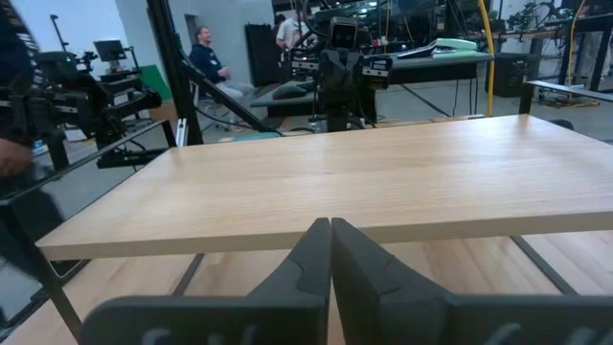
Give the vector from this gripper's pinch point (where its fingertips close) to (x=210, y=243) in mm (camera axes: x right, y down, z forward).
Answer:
(-65, 21, 69)

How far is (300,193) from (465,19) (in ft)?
4.100

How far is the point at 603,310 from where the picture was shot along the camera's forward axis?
0.035 m

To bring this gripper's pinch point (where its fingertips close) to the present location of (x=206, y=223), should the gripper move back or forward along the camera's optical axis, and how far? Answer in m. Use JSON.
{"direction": "forward", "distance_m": 0.082}

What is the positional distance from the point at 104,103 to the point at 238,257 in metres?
0.586

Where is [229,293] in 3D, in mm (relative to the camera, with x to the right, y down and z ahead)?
(-83, 131, 341)

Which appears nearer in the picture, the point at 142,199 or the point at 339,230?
the point at 339,230

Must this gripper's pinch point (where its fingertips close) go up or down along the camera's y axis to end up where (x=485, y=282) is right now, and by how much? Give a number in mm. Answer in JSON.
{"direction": "down", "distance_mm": 91}

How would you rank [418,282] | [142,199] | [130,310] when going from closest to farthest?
[130,310], [418,282], [142,199]

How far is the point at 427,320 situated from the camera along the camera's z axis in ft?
0.142

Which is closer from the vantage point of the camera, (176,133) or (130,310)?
(130,310)

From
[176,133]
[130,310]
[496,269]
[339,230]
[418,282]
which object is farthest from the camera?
[176,133]

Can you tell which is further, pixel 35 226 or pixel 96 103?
pixel 96 103

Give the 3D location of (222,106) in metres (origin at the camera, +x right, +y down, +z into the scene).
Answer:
(-0.214, -0.177, 0.812)

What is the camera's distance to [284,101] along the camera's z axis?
107.0 centimetres

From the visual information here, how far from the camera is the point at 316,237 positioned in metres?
0.087

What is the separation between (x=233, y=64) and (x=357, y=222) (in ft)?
18.883

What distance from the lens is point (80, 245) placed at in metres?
0.188

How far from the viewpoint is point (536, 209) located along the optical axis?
0.162 meters

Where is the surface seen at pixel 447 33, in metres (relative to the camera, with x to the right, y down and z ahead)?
(0.535, -0.528, 1.149)

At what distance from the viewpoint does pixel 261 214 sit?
194 mm

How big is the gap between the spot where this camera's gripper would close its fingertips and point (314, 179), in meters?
0.123

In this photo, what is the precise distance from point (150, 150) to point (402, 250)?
736 mm

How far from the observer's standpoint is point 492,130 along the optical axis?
282 mm

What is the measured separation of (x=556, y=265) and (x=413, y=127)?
209 mm

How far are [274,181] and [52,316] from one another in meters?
0.310

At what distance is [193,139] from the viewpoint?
2.535ft
